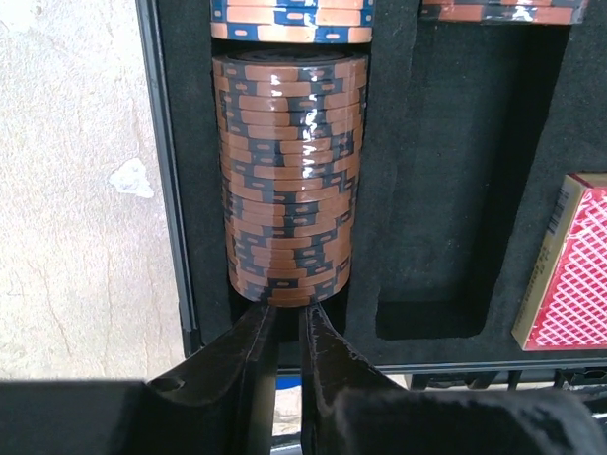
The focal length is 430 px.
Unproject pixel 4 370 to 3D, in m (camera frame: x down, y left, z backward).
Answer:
(0.075, 0.157, -0.223)

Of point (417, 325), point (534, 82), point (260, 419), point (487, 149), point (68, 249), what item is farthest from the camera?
point (68, 249)

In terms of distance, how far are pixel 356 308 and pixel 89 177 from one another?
0.120 meters

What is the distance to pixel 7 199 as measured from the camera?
0.177 metres

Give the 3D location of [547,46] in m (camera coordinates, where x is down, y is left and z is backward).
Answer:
(-0.050, -0.067, -0.115)

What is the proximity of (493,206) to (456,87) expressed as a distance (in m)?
0.043

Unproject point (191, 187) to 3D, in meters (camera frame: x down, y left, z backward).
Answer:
(-0.012, 0.032, -0.123)

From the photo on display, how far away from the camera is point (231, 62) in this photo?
97 mm

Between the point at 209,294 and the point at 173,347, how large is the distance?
3.78 inches

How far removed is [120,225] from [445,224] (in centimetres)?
13.6

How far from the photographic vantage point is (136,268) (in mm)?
197

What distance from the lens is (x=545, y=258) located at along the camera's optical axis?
135mm

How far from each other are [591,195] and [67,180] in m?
0.188

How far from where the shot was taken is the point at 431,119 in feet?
0.454

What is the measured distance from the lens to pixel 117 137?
168 mm

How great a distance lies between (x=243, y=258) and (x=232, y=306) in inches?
1.27

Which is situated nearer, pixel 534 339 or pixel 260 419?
pixel 260 419

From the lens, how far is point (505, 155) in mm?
138

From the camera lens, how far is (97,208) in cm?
18.1

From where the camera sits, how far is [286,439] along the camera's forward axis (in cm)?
26.6

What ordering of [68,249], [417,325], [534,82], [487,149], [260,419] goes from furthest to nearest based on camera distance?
1. [68,249]
2. [417,325]
3. [487,149]
4. [534,82]
5. [260,419]

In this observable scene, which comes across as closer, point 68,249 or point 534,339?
point 534,339

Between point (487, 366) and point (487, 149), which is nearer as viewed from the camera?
point (487, 149)
